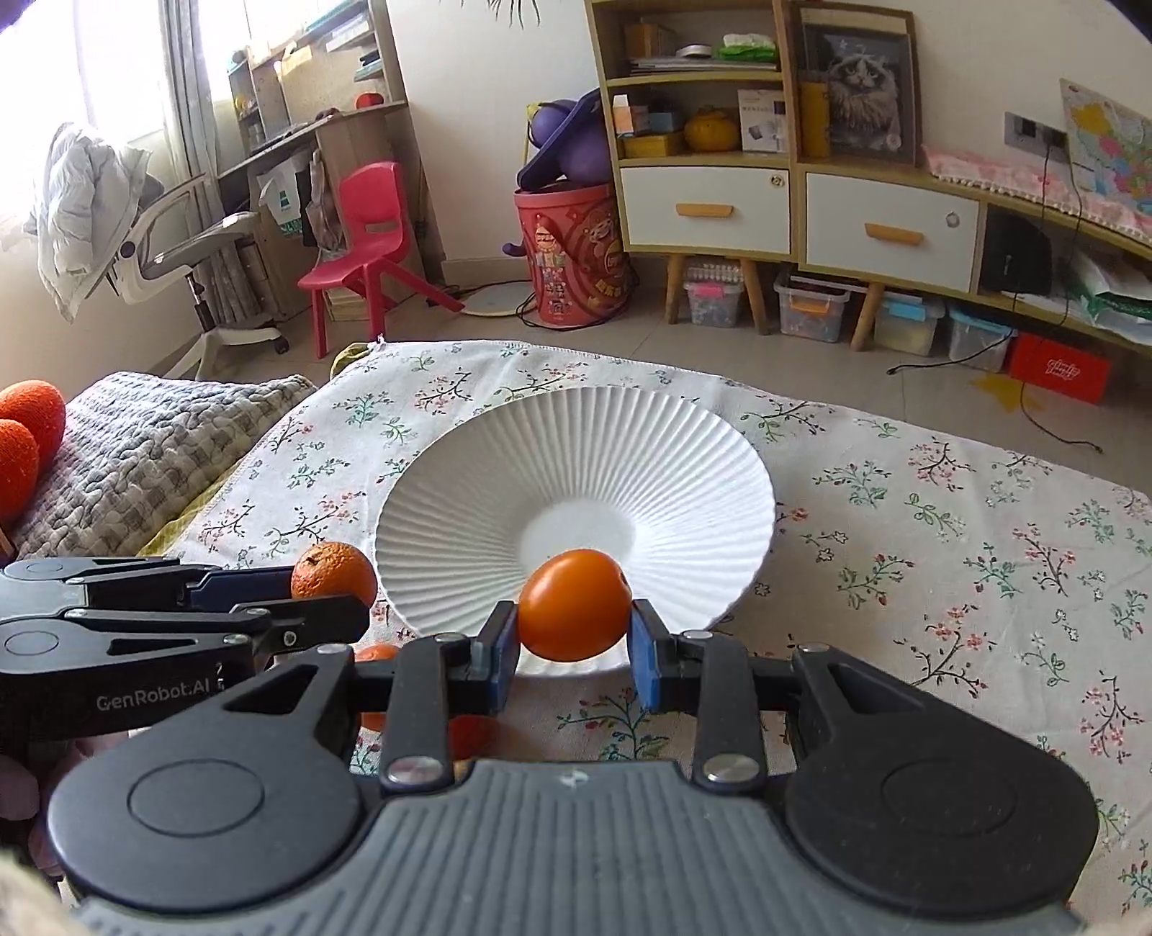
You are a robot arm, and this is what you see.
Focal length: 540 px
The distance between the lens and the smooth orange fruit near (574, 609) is 0.14 m.
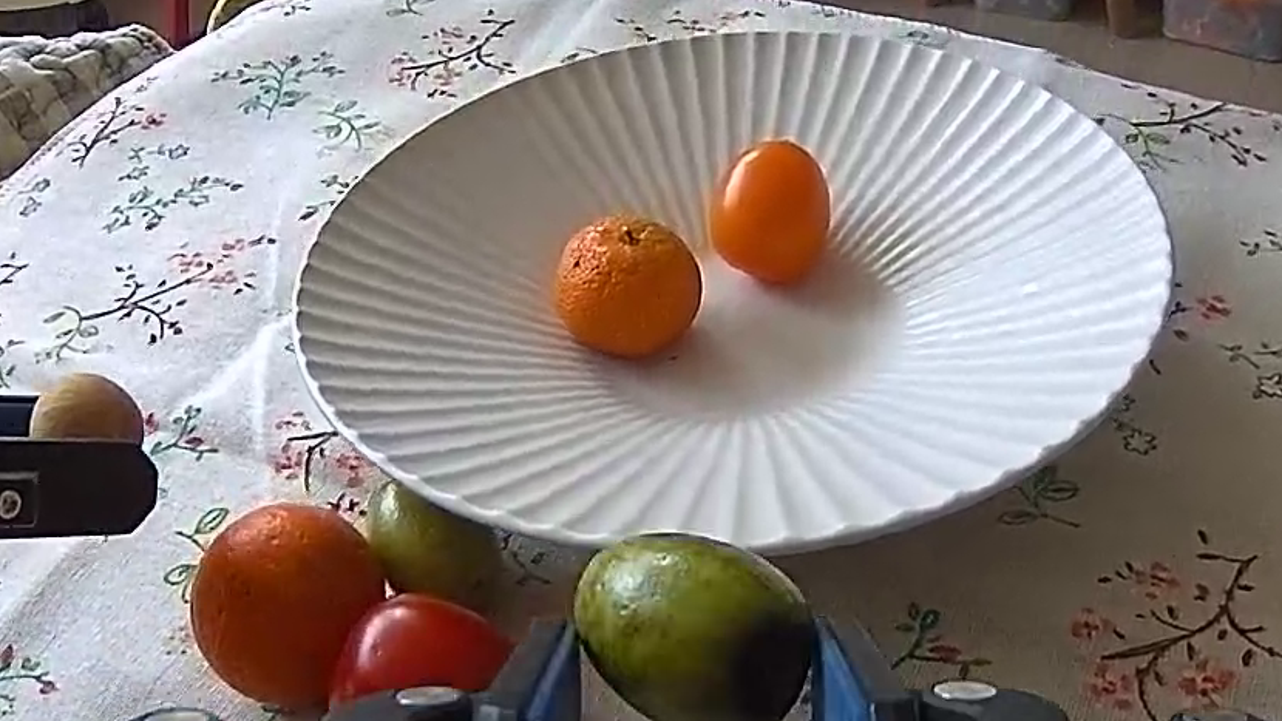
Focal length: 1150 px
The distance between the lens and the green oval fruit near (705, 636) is 0.13 m.
